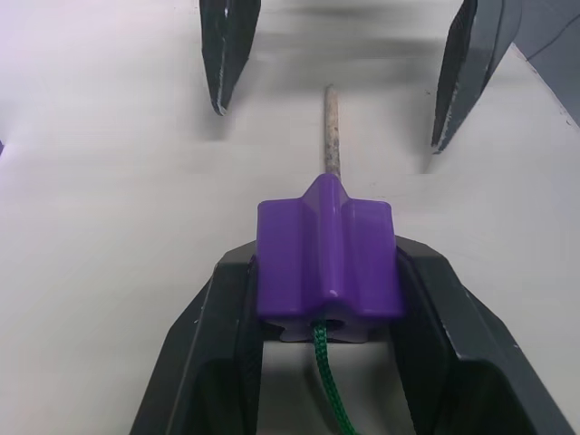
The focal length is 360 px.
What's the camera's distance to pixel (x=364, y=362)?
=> 8.6 centimetres
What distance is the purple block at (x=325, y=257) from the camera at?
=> 7.0 centimetres
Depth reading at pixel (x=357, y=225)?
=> 8.0 centimetres
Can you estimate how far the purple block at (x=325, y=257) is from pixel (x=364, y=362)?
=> 3.3 centimetres
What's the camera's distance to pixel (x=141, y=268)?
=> 9.8 centimetres
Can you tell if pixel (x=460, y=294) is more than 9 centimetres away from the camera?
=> no
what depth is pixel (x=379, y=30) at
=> 16.4 centimetres
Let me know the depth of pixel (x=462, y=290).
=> 6.5 centimetres
